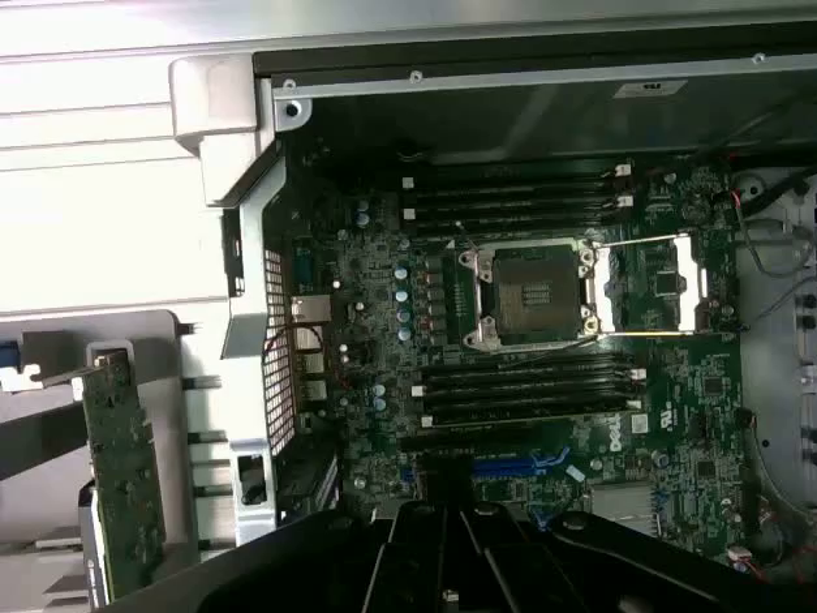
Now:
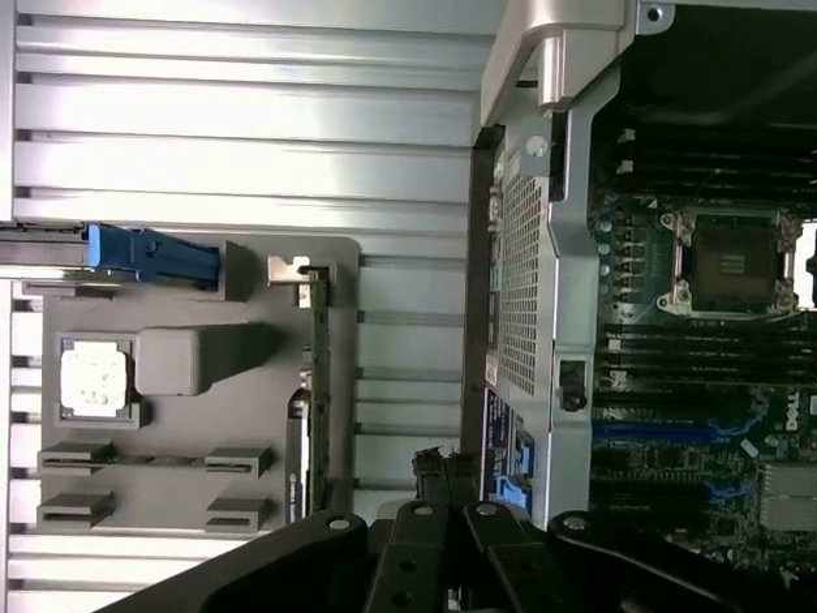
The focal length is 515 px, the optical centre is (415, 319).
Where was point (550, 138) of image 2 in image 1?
[224, 237]
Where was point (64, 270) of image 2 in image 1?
out of view
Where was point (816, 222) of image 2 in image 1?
[608, 247]
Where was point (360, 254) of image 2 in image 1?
[177, 324]
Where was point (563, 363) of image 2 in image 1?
[240, 458]
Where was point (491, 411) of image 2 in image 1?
hidden
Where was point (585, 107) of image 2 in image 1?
[253, 202]
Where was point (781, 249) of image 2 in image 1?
[582, 275]
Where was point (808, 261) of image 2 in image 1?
[605, 286]
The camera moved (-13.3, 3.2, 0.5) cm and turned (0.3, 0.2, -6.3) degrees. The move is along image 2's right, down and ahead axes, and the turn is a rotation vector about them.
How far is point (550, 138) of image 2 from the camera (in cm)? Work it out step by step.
In image 1: (224, 237)
Lens distortion: small
Without the rotation = (224, 237) rotated by (-0.3, -0.2, 6.3) degrees = (232, 219)
Parallax in x = 232 - 550 = -318 px
Pixels from centre = 232 - 415 = -183 px
Depth = (focal length · move right - pixels from centre · move ahead) / parallax = (515 · (-13.3) - (-183) · 0.5) / (-318) = (-6849.5 - (-91.5)) / (-318) = -6758 / (-318) = 21.3 cm
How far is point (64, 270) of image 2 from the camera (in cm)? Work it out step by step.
In image 1: out of view, so can't triangulate
Estimated depth ≈ 20.9 cm
